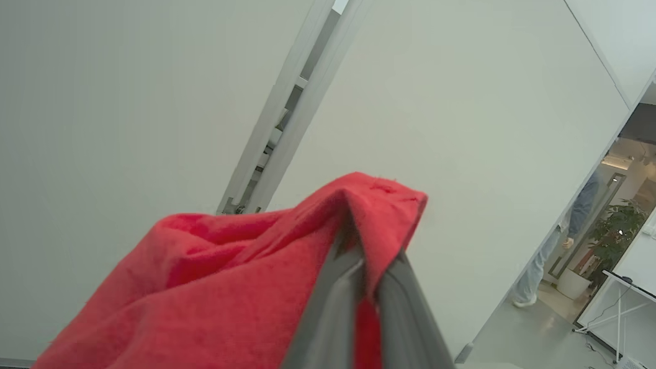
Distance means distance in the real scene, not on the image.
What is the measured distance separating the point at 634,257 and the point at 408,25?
12.468 ft

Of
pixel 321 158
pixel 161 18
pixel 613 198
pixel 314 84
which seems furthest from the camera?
pixel 613 198

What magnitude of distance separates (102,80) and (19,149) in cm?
15.5

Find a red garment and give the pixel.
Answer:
(206, 307)

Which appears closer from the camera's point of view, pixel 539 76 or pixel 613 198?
pixel 539 76

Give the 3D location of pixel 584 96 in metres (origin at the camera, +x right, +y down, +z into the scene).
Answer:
(0.736, -0.255, 0.798)

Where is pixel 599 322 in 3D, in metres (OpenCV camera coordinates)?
(2.787, 1.426, 2.778)

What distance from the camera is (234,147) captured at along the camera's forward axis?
0.56 m

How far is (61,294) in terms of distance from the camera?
0.55m

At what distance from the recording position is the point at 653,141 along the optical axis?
2919mm

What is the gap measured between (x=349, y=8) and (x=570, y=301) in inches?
186.90

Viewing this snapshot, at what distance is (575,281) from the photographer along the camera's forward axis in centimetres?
358.5

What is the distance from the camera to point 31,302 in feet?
1.77

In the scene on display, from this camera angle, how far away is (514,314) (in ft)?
8.88

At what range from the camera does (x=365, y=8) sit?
526 millimetres

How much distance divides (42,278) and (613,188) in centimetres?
519.1

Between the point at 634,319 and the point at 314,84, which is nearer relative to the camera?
the point at 314,84

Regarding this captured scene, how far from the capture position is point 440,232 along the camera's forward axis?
0.82m
